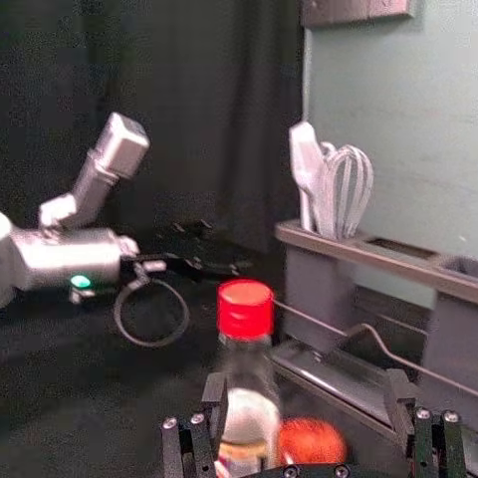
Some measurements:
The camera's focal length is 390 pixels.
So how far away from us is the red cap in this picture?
About 20.8 centimeters
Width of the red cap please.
About 2.9 centimeters
